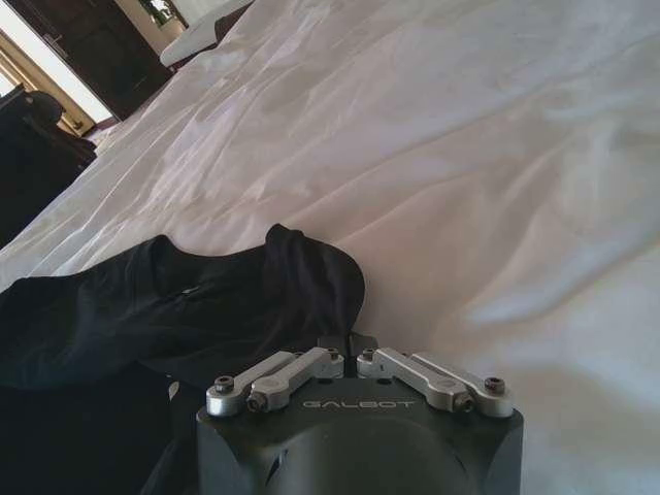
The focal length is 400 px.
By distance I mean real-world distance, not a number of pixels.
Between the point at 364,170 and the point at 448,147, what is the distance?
0.229 feet

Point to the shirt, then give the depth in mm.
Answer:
[238, 299], 304 mm

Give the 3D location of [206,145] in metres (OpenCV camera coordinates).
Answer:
(-0.164, -0.144, 0.555)

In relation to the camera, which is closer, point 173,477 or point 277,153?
point 173,477

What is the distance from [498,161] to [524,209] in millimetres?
53

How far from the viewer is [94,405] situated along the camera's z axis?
313mm

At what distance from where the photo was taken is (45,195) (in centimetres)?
296.1

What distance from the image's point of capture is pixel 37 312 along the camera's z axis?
1.399 ft

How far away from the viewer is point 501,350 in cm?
19.4

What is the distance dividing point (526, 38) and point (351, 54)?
0.746 feet

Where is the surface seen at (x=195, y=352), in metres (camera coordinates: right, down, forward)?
(-0.090, 0.070, 0.278)

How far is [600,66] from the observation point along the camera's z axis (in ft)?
0.93

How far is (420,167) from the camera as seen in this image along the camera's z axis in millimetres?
313

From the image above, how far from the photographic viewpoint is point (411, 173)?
1.026 ft

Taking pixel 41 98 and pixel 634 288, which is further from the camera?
pixel 41 98

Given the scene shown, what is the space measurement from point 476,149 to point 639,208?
0.395ft

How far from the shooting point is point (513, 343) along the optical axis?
0.19m

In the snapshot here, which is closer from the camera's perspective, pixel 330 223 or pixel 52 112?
pixel 330 223
